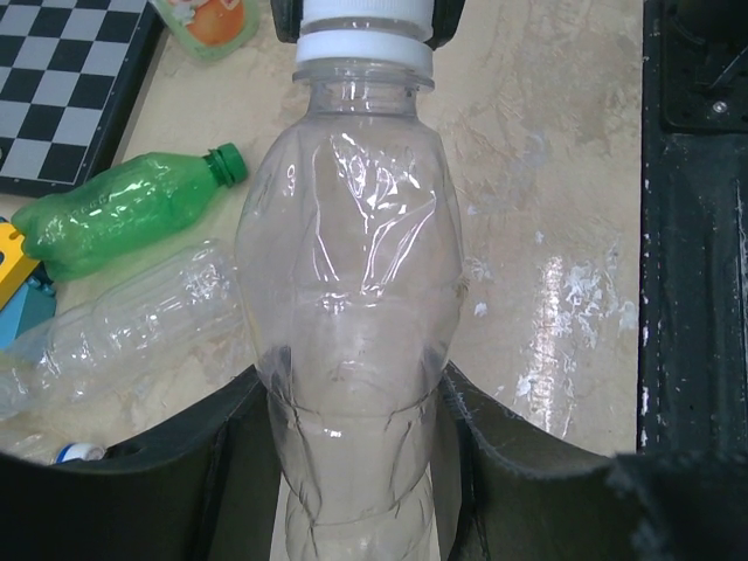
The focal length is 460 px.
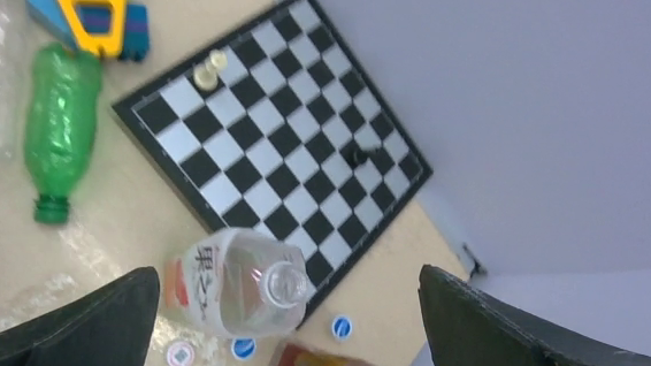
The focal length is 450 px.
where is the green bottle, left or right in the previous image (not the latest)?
left
